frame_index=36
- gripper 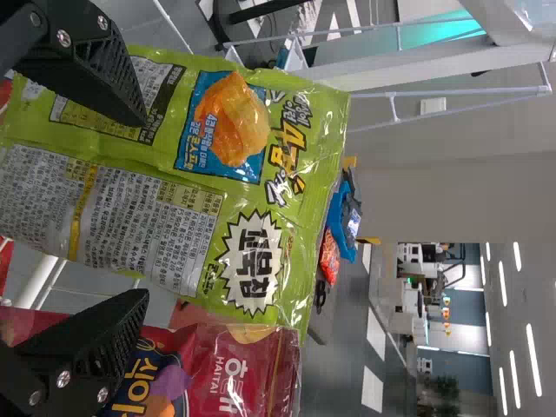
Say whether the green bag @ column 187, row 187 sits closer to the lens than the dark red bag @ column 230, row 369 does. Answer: No
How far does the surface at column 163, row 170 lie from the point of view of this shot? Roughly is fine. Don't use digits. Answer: One hundred eighty-seven millimetres
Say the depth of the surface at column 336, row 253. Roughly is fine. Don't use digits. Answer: One thousand four hundred twenty-four millimetres
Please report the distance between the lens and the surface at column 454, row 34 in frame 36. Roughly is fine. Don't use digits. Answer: One thousand six hundred sixty-one millimetres
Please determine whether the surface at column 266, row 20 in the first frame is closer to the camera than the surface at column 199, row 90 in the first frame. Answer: No
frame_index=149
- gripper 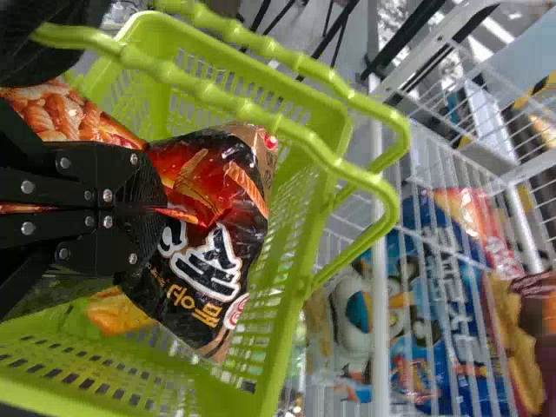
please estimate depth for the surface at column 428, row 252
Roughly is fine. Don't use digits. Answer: Four hundred thirty-one millimetres
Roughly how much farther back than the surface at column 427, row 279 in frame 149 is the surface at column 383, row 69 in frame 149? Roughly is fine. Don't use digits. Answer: Two thousand one hundred thirty-four millimetres
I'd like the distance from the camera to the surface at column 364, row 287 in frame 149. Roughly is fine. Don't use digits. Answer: Four hundred seventy-four millimetres
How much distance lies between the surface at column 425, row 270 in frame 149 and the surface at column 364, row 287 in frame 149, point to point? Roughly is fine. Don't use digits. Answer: Eighty-seven millimetres
